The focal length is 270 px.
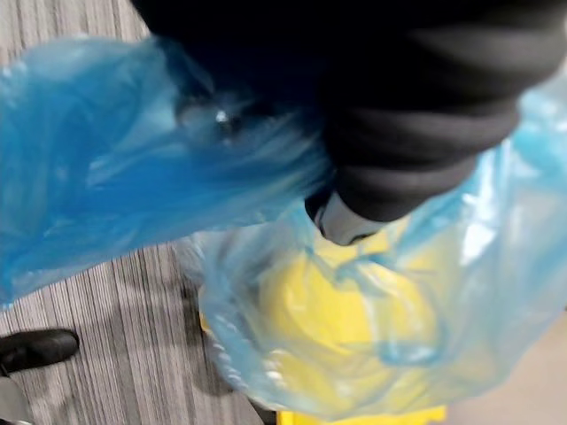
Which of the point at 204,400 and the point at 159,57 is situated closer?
the point at 159,57

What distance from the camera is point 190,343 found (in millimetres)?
620

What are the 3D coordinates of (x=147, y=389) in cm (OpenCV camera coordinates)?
(-30.8, 36.2, 57.4)

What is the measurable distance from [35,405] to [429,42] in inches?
29.20

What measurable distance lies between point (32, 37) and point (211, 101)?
62.9 cm

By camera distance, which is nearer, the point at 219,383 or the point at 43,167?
the point at 43,167

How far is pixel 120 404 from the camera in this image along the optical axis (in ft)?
1.800

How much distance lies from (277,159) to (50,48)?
93mm

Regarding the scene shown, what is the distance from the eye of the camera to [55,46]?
9.3cm

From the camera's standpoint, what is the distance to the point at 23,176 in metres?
0.099

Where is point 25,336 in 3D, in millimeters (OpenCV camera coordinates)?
(-467, 204, 465)

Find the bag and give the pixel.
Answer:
[133,159]

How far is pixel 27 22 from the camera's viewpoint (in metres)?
0.447

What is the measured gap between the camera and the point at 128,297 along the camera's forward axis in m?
0.546

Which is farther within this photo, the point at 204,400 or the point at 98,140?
the point at 204,400

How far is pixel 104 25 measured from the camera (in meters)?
0.510

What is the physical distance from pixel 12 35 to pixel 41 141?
0.579m

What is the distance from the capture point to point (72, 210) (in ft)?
0.330
